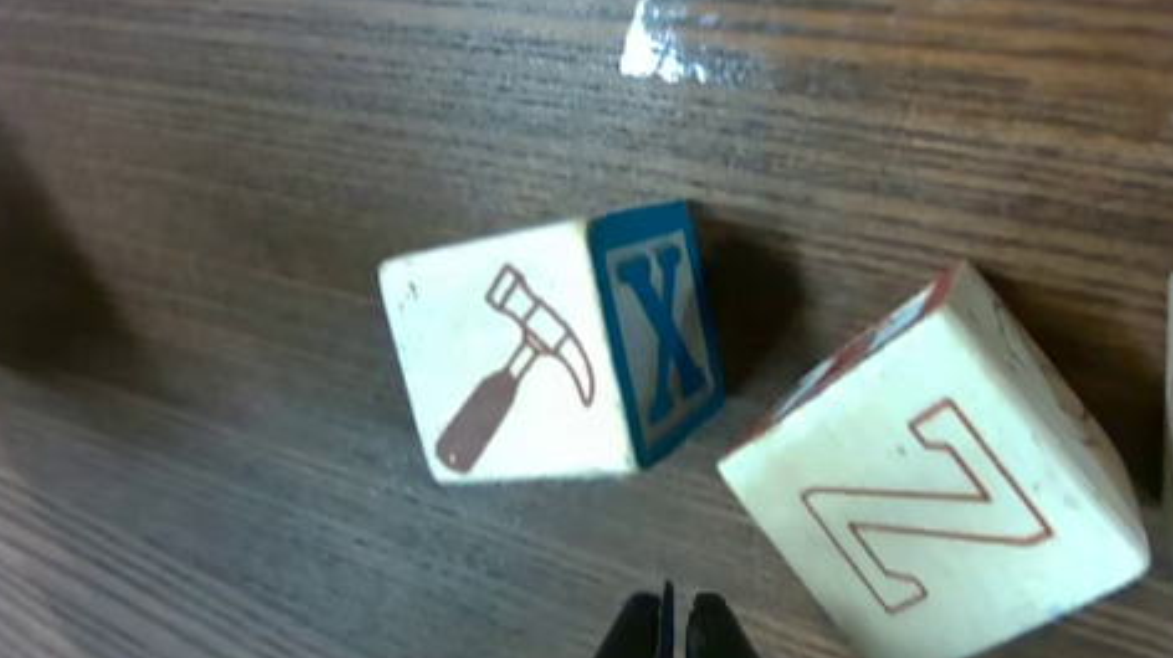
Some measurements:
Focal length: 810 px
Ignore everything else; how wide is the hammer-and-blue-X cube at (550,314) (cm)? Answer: 2.8 cm
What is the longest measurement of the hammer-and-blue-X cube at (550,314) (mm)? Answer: 39 mm
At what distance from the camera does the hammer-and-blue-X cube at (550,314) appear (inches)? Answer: 3.5 in
